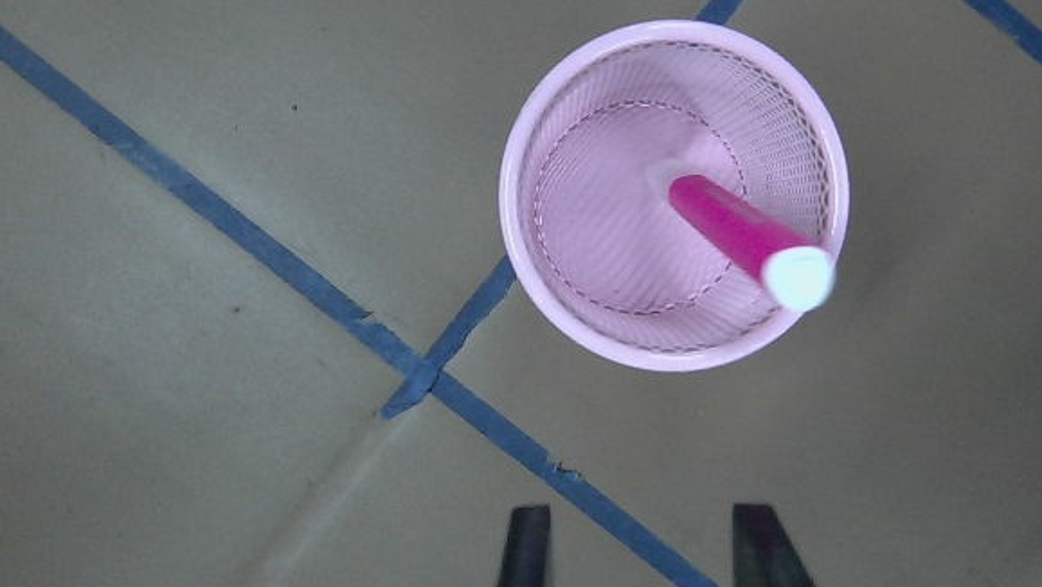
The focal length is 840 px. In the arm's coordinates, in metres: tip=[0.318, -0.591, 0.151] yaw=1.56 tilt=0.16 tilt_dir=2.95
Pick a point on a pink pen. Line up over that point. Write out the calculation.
Pink pen: pixel (794, 267)
Where the gripper would land: (602, 425)
Gap right in the picture ≈ 0.037 m
Gap up in the picture ≈ 0.055 m
Picture right, in the arm's axes = (cos(yaw), sin(yaw)) = (cos(1.56), sin(1.56)) = (0.011, 1.000)
Picture up, in the arm's axes = (-sin(yaw), cos(yaw)) = (-1.000, 0.011)
Move = gap right * picture right + gap up * picture up = 0.037 * (0.011, 1.000) + 0.055 * (-1.000, 0.011) = (-0.055, 0.038) m
Goal = tip + move = (0.318, -0.591) + (-0.055, 0.038) = (0.263, -0.553) m
Length of the move = sqrt((-0.055)^2 + 0.038^2) = 0.067 m
Already lined up (within 0.02 m)? 0.067 >= 0.02, so no
